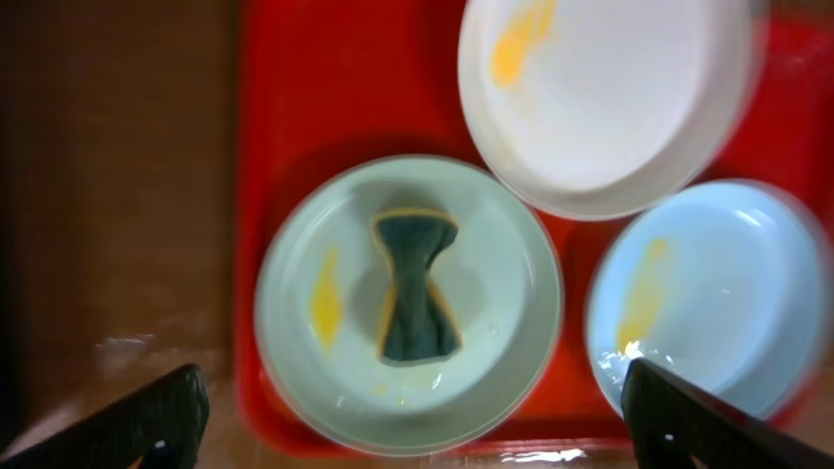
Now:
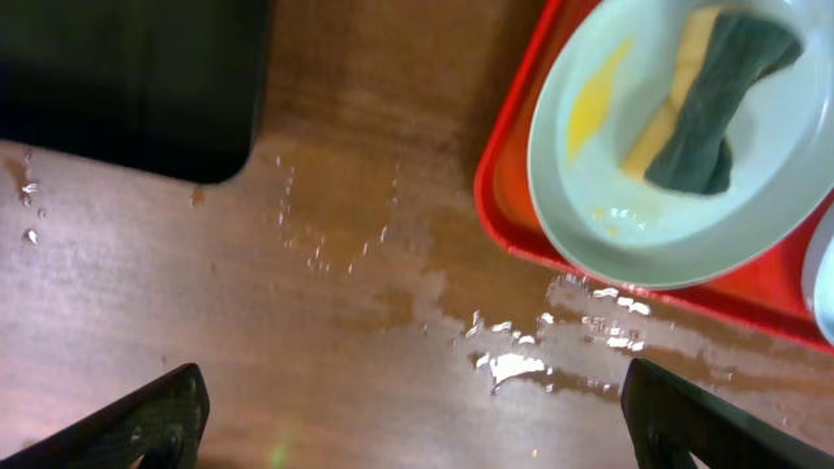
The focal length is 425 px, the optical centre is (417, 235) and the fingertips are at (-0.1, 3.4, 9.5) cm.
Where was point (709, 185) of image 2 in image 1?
[439, 349]
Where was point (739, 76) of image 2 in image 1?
[409, 266]
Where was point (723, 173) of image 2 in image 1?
[445, 337]
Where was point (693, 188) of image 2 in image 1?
[430, 353]
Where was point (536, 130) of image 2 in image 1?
[275, 341]
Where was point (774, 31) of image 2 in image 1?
[421, 225]
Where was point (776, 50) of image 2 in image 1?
[429, 238]
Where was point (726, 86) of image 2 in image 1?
[406, 274]
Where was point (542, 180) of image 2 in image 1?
[302, 383]
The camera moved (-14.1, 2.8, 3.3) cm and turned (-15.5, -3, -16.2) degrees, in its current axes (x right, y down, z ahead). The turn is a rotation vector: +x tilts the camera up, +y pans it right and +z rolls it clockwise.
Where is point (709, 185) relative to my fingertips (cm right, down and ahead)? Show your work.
In image 1: (439, 349)
Lens distortion: small
With the camera's turn undone = (439, 349) rotated by (15.5, 3, 16.2) degrees = (444, 238)
Shift in x = 444 - 709 = -265 px
Pixels from centre = 444 - 417 = 27 px
Depth = (focal length · move right - pixels from centre · move ahead) / shift = (425 · (-14.1) - 27 · 3.3) / (-265) = (-5992.5 - 89.1) / (-265) = -6081.6 / (-265) = 22.9 cm
Right of the camera ≈ 15.9 cm
Down from the camera ≈ -2.7 cm
Offset = (right, down, depth) - fingertips = (15.9, -2.7, 22.9) - (-0.1, 3.4, 9.5) = (16.0, -6.1, 13.4) cm
Is that point where the fingertips would close? no
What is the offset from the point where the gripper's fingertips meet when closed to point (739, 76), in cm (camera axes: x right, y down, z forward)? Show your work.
In image 1: (409, 266)
Lens distortion: small
With the camera's turn undone = (409, 266) rotated by (15.5, 3, 16.2) degrees = (439, 151)
Shift in x = 439 - 739 = -300 px
Pixels from centre = 439 - 417 = 22 px
Depth = (focal length · move right - pixels from centre · move ahead) / shift = (425 · (-14.1) - 22 · 3.3) / (-300) = (-5992.5 - 72.6) / (-300) = -6065.1 / (-300) = 20.2 cm
Right of the camera ≈ 15.5 cm
Down from the camera ≈ -7.7 cm
Offset = (right, down, depth) - fingertips = (15.5, -7.7, 20.2) - (-0.1, 3.4, 9.5) = (15.6, -11.1, 10.7) cm
Is that point where the fingertips would close? no
